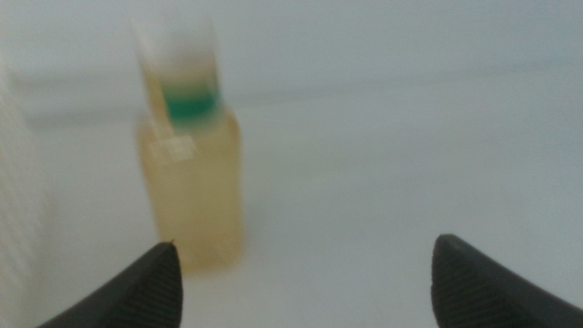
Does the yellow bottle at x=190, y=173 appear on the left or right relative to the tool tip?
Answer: left
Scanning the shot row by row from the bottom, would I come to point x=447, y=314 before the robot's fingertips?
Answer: yes
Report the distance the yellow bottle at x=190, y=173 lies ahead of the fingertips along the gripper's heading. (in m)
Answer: about 0.13 meters
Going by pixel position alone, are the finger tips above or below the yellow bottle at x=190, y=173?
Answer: below
